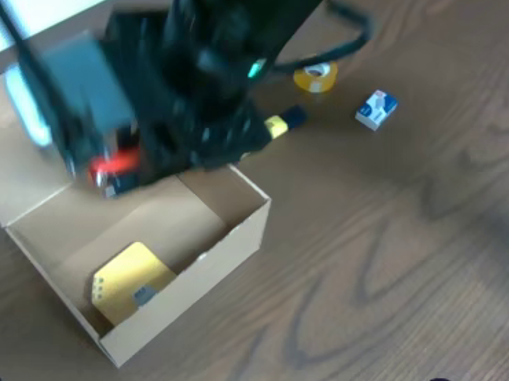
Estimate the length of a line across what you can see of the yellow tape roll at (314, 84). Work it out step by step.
Actual size ≈ 5.3 cm
Opposite edges: (296, 83), (336, 74)
Size in the image = √((336 - 296)² + (83 - 74)²) = 41 px
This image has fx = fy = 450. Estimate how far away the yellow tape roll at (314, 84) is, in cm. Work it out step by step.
Distance from the camera = focal length · actual size / size in the image = 450 · 5.3 / 41 = 58.2 cm
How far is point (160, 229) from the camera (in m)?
0.495
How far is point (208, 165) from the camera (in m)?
0.246
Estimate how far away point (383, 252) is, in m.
0.487
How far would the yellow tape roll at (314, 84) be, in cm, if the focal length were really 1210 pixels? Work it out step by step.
Distance from the camera = focal length · actual size / size in the image = 1210 · 5.3 / 41 = 156.4 cm
